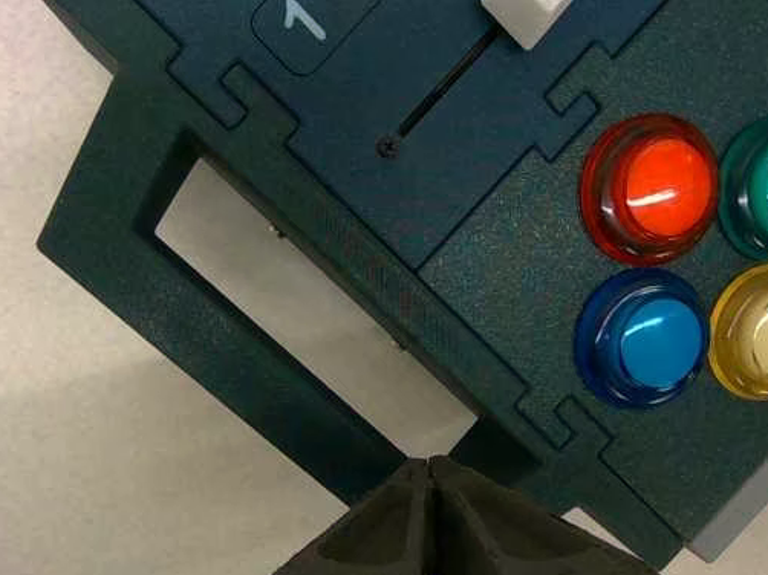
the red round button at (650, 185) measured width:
3 cm
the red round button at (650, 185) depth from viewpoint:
14 cm
